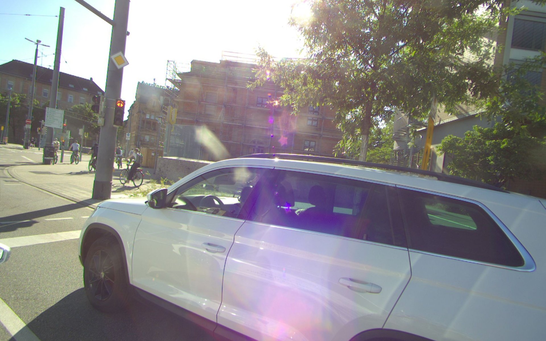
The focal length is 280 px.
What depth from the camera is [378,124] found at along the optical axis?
5341mm

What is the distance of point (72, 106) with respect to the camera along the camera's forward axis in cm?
7551

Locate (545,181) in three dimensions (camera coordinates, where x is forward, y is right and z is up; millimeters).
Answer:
(16677, 16090, -204)

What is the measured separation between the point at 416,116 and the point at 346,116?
4.85ft

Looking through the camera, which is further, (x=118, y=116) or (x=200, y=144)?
(x=200, y=144)

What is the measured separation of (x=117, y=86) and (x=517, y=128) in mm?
9956

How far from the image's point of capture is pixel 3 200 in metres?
7.37

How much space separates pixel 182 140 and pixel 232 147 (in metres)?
8.70

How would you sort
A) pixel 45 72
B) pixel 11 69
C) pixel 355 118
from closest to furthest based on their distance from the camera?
pixel 355 118, pixel 11 69, pixel 45 72

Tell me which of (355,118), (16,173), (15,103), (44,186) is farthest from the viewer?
(15,103)

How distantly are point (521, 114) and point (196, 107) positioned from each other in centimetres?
3330

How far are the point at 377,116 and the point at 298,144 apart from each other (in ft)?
93.2

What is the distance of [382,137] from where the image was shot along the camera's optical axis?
541 centimetres

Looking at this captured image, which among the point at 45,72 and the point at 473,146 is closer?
the point at 473,146

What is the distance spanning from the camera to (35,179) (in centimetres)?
1230

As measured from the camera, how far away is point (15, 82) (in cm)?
6736

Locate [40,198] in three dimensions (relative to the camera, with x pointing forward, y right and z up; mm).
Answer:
(8254, -6868, -582)

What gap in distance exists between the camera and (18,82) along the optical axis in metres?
67.7

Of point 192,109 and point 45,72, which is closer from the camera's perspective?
point 192,109

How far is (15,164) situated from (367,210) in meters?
23.2

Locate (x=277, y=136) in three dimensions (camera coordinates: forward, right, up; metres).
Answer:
(32.50, 0.35, 4.64)

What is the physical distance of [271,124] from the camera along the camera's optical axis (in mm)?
31364

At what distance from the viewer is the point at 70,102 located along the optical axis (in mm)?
77864
